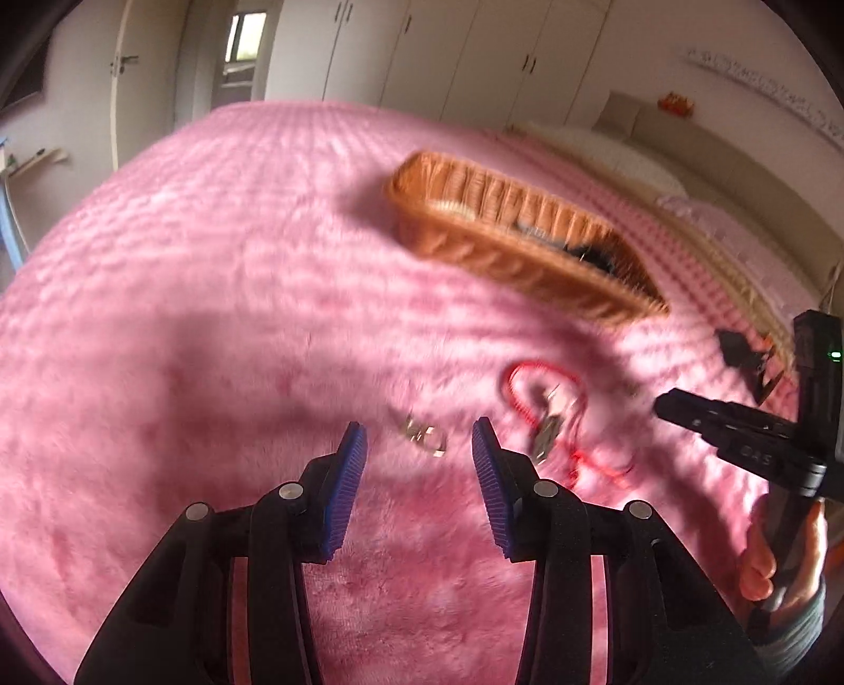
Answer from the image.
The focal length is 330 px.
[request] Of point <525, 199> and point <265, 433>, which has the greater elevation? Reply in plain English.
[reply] Of point <525, 199> and point <265, 433>, point <525, 199> is higher.
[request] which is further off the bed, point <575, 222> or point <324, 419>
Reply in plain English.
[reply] Of point <575, 222> and point <324, 419>, point <575, 222> is higher.
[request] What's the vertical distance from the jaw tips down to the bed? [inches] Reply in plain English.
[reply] To bring its tips level with the bed, the hand must descend 1.0 inches.
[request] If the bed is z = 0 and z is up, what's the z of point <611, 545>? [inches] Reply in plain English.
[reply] Point <611, 545> is 3.0 inches above the bed.
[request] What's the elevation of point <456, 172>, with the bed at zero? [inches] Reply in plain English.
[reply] Measured up from the bed, point <456, 172> is at 1.8 inches.
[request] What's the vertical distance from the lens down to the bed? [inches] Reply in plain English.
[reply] The camera is 5.5 inches above the bed.
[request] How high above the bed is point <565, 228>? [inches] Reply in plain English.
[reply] Measured up from the bed, point <565, 228> is at 1.3 inches.
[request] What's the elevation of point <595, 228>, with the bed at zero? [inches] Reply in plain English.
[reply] Relative to the bed, the height of point <595, 228> is 1.9 inches.
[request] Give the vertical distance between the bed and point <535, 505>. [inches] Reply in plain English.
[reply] Relative to the bed, the height of point <535, 505> is 2.8 inches.
